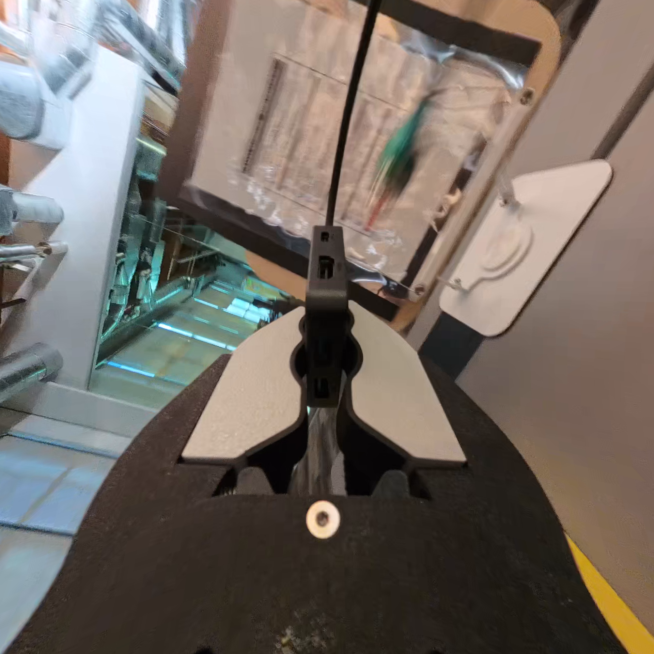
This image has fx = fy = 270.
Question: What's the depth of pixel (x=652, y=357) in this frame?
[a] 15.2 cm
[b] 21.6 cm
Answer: [b]

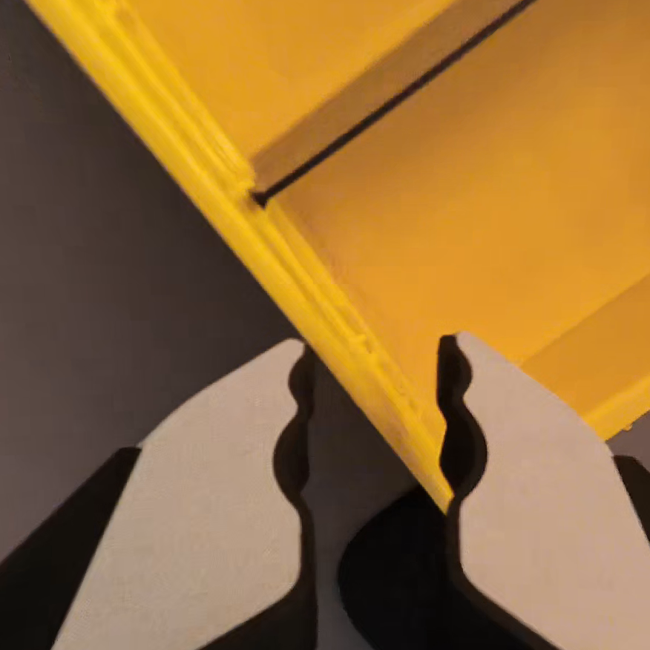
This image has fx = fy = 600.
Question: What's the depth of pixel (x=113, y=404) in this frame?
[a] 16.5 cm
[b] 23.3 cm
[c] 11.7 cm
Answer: [b]

